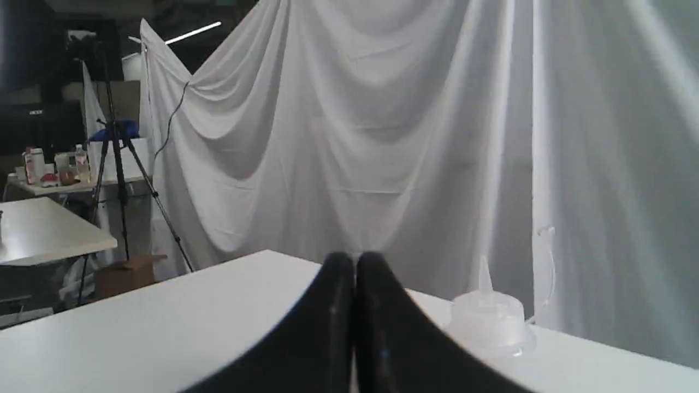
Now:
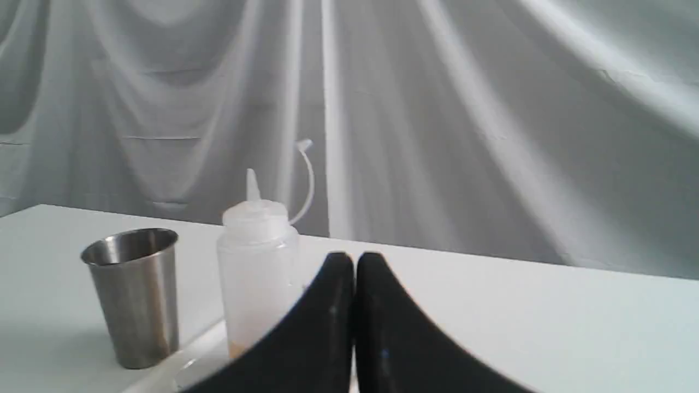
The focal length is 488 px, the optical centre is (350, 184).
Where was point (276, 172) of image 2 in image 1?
[475, 232]
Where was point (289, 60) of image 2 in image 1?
[496, 117]
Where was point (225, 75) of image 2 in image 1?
[428, 132]
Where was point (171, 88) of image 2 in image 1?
[377, 144]
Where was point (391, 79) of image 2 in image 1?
[617, 138]
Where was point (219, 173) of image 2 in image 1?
[416, 229]
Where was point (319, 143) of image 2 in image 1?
[526, 206]
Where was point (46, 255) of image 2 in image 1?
[263, 297]
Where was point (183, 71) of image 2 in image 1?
[388, 129]
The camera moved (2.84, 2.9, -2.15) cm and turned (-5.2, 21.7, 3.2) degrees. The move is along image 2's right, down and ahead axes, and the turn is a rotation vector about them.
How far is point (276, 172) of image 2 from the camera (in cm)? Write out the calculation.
Match in image 1: (475, 232)
Lens distortion: small
With the camera's turn undone = (475, 232) rotated by (5.2, -21.7, -3.2) degrees = (288, 185)
Parallax in y = 185 − 172 = 13 px
Pixels from centre = 185 − 184 = 1 px
Depth = (focal length × move down − pixels from centre × move ahead) ÷ parallax = (488 × 2.9 − 1 × (-2.15)) ÷ 13 = (1415.2 − (-2.15)) ÷ 13 = 1417.35 ÷ 13 = 109.0 cm
